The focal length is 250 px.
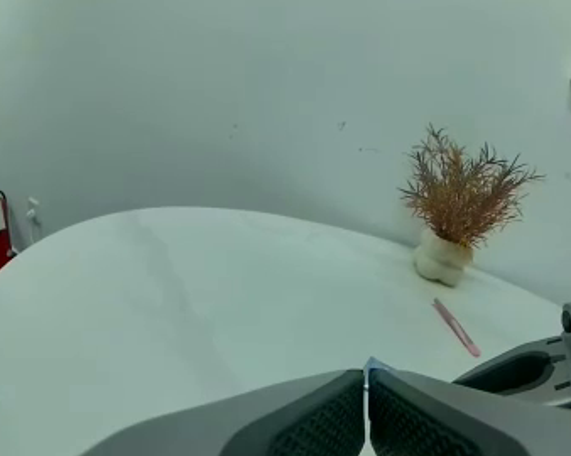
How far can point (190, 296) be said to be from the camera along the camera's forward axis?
26.5 cm

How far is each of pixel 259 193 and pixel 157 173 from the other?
0.31 meters

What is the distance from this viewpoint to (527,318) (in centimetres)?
31.8

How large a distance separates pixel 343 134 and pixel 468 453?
22.65 inches

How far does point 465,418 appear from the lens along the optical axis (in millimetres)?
48

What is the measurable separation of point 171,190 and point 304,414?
74.5cm

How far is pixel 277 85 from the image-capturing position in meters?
0.56

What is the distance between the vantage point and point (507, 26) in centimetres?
34.9

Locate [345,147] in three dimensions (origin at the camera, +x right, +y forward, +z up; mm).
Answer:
(127, 549, 181)

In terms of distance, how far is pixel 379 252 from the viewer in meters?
0.48

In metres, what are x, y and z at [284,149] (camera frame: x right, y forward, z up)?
(-0.006, 0.593, 0.181)

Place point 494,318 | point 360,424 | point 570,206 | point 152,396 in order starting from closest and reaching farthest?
point 360,424
point 152,396
point 494,318
point 570,206

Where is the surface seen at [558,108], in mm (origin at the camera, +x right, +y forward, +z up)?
(608, 349, 308)

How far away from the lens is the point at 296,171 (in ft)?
1.96

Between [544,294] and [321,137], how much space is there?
2.460ft

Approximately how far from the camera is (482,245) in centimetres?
49.6

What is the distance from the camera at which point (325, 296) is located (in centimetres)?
30.9

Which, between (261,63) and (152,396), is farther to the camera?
(261,63)

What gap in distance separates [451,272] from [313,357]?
31.8cm

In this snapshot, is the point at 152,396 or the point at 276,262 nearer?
the point at 152,396

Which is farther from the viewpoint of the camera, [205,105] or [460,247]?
[205,105]

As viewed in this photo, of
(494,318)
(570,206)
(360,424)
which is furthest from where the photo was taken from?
(570,206)

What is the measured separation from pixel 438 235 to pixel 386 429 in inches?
15.11
